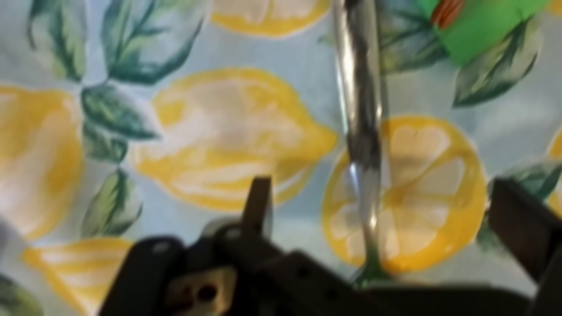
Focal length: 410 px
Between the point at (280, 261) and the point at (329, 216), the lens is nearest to the point at (280, 261).
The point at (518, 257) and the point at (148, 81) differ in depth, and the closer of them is the point at (518, 257).
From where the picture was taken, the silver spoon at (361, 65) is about 15.7cm away.
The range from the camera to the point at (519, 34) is 14.8cm.
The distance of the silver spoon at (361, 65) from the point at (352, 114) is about 2.0cm.
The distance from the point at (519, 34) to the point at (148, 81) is 14.6cm.
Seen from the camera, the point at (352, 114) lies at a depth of 16.5cm.
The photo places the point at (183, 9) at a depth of 15.8cm.
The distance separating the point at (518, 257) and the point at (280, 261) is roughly 9.1cm.
